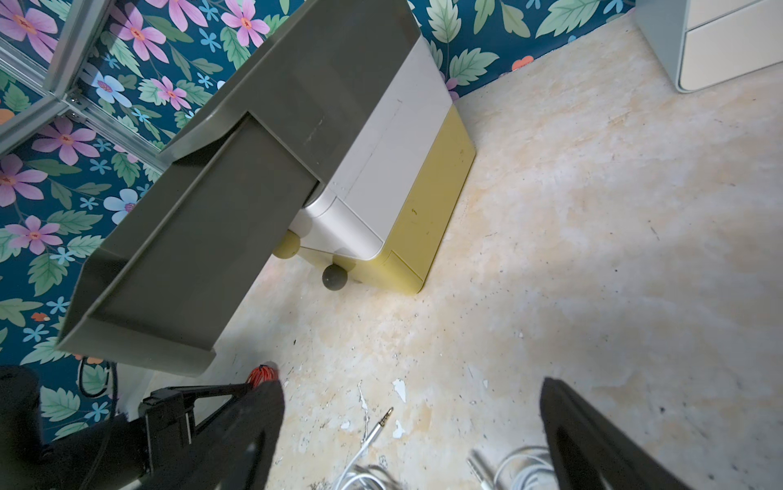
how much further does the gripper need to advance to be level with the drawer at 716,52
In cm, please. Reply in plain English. The forward offset of the drawer at 716,52 from the gripper's fingertips along the approach axis is 19.5 centimeters.
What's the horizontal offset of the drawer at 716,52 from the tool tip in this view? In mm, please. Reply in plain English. Centering the tool tip on the drawer at 716,52 calls for a sideways translation of 245 millimeters to the right.
